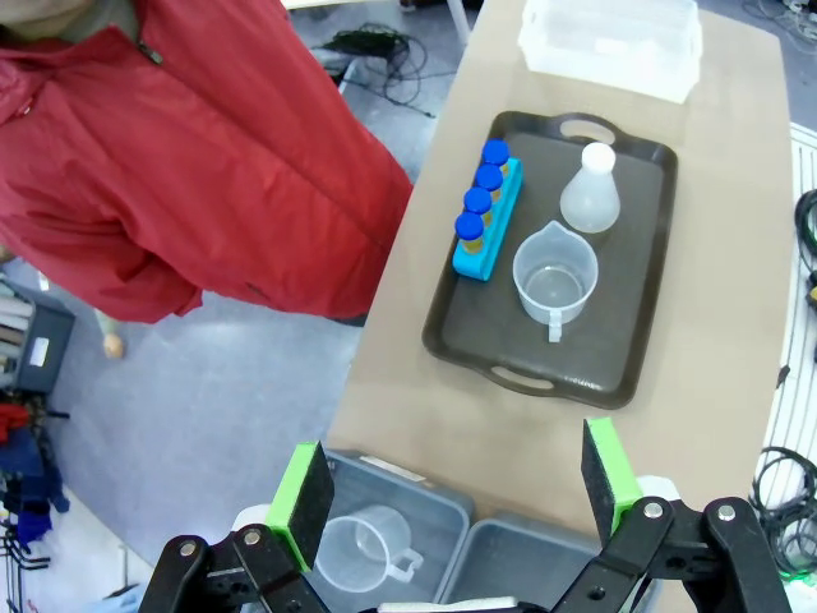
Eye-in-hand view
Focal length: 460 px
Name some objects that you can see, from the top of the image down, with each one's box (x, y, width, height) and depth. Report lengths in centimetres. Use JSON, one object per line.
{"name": "clear plastic container", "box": [518, 0, 184, 103], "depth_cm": 64.4}
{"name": "black cable", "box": [320, 23, 136, 96], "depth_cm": 188.9}
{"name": "dark brown tray", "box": [423, 111, 255, 298], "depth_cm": 62.3}
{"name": "clear plastic container", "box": [483, 139, 26, 39], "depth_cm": 54.9}
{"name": "white plastic flask", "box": [560, 142, 60, 92], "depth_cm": 54.8}
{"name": "blue tube rack", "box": [452, 157, 71, 124], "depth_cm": 59.0}
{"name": "clear plastic container", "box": [475, 163, 29, 40], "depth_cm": 54.4}
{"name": "clear plastic container", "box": [463, 188, 30, 39], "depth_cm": 54.3}
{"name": "black cable", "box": [794, 189, 23, 82], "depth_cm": 61.4}
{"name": "clear plastic container", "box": [454, 212, 30, 42], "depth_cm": 53.9}
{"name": "clear plastic measuring cup", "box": [513, 221, 86, 121], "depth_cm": 60.3}
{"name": "dark gray storage box", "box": [3, 280, 72, 113], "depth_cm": 202.5}
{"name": "gray plastic bin", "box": [306, 451, 168, 162], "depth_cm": 57.7}
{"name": "clear plastic measuring cup", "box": [315, 506, 109, 87], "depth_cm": 57.2}
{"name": "gray plastic bin", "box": [442, 513, 158, 96], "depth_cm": 54.3}

